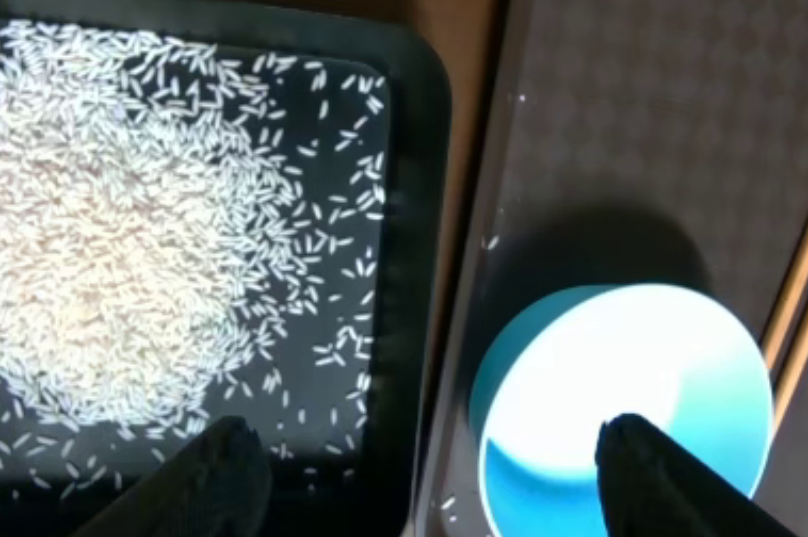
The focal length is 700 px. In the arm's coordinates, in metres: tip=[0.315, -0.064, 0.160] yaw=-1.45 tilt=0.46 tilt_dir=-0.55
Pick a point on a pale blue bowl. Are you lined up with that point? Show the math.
Pale blue bowl: pixel (638, 348)
Going straight down, the gripper lands at: (288, 255)
Gap right in the picture ~ 0.142 m
Gap up in the picture ~ -0.043 m
Picture right, in the arm's axes = (cos(yaw), sin(yaw)) = (cos(-1.45), sin(-1.45)) = (0.121, -0.993)
Picture up, in the arm's axes = (-sin(yaw), cos(yaw)) = (0.993, 0.121)
Move = gap right * picture right + gap up * picture up = 0.142 * (0.121, -0.993) + (-0.043) * (0.993, 0.121) = (-0.026, -0.146) m
Target = tip + move = (0.315, -0.064) + (-0.026, -0.146) = (0.289, -0.210) m
Distance to move = sqrt((-0.026)**2 + (-0.146)**2) = 0.148 m
Lined up (within 0.02 m)? 0.148 >= 0.02, so no
